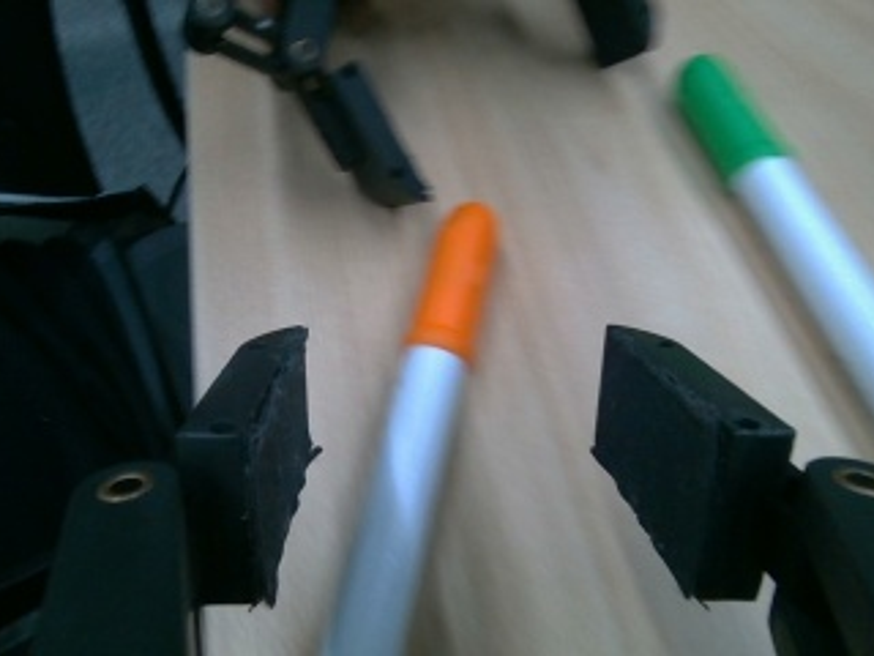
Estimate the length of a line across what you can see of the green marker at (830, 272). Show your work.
Actual size ≈ 1.6 cm
Edges: (801, 292), (858, 254)
Size in pixels = sqrt((858 - 801)^2 + (292 - 254)^2) = 69 px
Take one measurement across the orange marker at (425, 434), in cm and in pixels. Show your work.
Actual size ≈ 1.4 cm
Edges: (386, 424), (449, 441)
Size in pixels = sqrt((449 - 386)^2 + (441 - 424)^2) = 65 px
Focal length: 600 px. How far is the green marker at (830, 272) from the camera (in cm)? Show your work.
Distance from the camera = focal length * actual size / size in pixels = 600 * 1.6 / 69 = 13.9 cm
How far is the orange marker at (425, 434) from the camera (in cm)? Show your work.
Distance from the camera = focal length * actual size / size in pixels = 600 * 1.4 / 65 = 12.9 cm
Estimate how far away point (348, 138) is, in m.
0.157
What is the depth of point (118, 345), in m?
0.211
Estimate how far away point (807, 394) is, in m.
0.141
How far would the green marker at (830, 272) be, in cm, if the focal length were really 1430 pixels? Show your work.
Distance from the camera = focal length * actual size / size in pixels = 1430 * 1.6 / 69 = 33.2 cm
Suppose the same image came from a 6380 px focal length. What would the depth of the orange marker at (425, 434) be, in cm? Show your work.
Distance from the camera = focal length * actual size / size in pixels = 6380 * 1.4 / 65 = 137.4 cm
